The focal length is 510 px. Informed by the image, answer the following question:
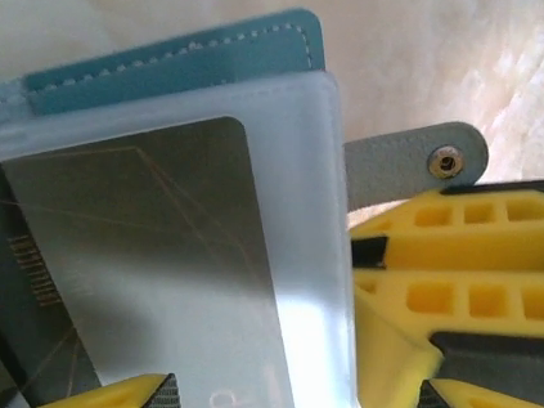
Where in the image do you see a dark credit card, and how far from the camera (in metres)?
(151,264), 0.091 metres

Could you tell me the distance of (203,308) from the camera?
3.79 inches

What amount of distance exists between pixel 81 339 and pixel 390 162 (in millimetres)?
90

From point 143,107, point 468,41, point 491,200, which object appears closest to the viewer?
point 143,107

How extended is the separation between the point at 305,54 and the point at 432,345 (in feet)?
0.21

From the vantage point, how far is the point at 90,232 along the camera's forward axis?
0.09 m

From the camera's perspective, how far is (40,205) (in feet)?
0.27

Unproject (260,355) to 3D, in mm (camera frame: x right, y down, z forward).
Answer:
(-2, 31, 103)

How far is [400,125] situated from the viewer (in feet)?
0.63

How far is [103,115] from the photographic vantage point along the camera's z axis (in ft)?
0.26

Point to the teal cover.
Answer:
(188, 59)

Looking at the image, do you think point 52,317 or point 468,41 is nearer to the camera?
point 52,317

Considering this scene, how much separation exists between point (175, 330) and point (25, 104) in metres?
0.05

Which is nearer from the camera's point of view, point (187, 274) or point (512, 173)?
point (187, 274)

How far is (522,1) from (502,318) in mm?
210

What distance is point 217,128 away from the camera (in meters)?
0.08

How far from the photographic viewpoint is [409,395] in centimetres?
10.3

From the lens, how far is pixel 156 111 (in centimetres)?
8.0

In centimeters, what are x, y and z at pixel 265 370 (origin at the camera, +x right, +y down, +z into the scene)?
(-0.1, 3.5, 10.5)
